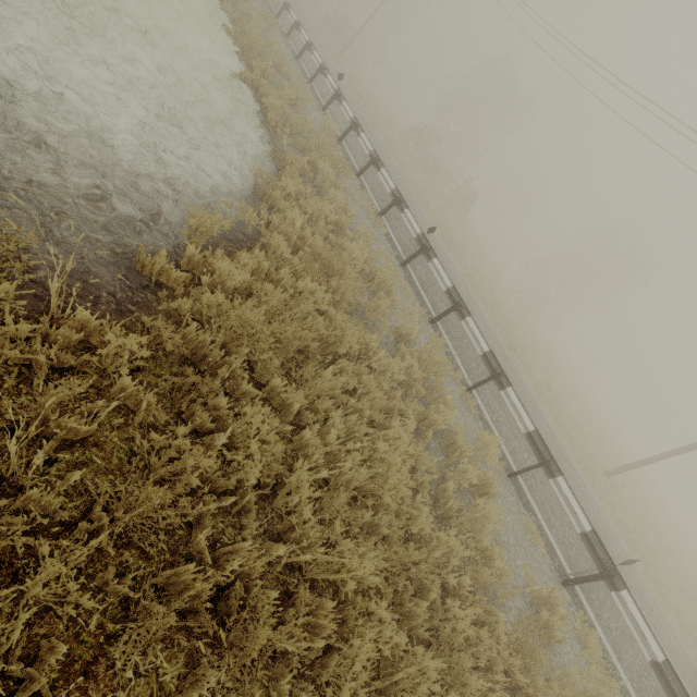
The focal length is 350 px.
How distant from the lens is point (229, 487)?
8.50 feet

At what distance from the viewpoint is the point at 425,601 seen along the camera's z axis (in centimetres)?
358

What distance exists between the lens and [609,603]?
7.31 meters

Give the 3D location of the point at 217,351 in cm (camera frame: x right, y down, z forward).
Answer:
(-119, 2, 315)

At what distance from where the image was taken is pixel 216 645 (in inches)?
91.7

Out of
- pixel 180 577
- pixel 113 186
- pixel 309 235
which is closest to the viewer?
pixel 180 577

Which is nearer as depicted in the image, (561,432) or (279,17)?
(561,432)

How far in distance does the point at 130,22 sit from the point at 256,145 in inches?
119

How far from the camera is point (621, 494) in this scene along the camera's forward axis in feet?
53.4

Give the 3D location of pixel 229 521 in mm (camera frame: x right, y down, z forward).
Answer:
(-967, 1400, 2826)

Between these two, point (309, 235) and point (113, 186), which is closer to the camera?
point (113, 186)

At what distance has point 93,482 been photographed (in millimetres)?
2301

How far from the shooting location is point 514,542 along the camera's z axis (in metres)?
6.05

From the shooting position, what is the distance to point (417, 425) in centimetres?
571

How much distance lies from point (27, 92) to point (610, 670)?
11.6 metres

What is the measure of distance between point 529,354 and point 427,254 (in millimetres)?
10918

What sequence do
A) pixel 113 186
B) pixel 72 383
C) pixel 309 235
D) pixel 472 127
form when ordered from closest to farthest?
pixel 72 383, pixel 113 186, pixel 309 235, pixel 472 127

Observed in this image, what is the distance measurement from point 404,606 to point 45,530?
319cm

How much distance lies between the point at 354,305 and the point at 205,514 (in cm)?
429

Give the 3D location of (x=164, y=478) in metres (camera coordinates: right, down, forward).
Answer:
(-1.34, 0.95, 2.54)

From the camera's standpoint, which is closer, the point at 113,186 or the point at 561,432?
the point at 113,186

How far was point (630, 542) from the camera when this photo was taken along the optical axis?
13.4 m
